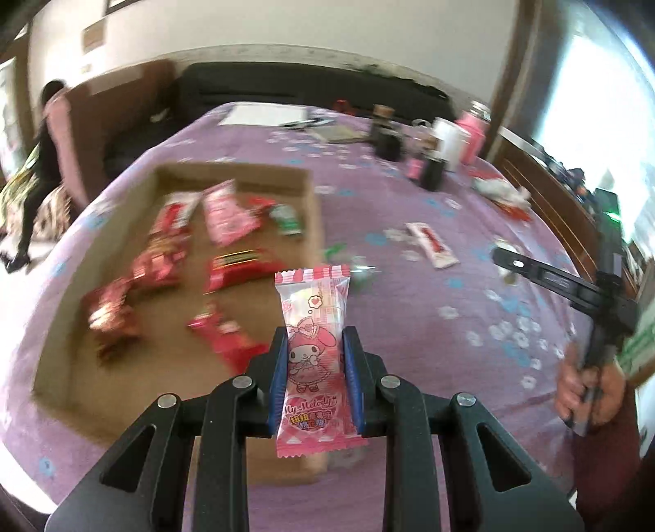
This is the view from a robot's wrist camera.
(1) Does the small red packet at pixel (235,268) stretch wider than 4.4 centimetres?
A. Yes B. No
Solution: B. No
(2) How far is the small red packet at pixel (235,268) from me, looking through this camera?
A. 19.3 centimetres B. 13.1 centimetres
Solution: A. 19.3 centimetres
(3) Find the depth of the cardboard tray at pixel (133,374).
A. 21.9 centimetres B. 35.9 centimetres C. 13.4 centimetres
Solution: C. 13.4 centimetres
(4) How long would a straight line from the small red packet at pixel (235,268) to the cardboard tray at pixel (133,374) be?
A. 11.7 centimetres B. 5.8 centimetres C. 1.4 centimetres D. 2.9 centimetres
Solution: A. 11.7 centimetres
